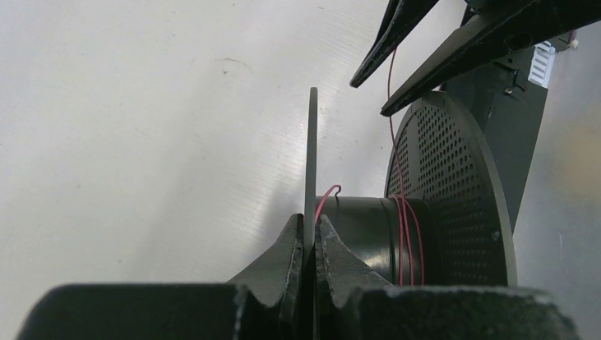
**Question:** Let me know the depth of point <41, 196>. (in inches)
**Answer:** Approximately 13.8in.

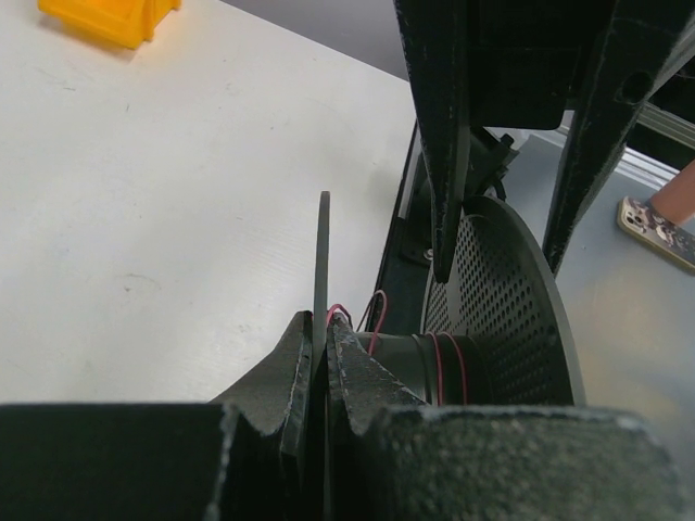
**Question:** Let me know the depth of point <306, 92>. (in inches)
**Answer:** Approximately 26.4in.

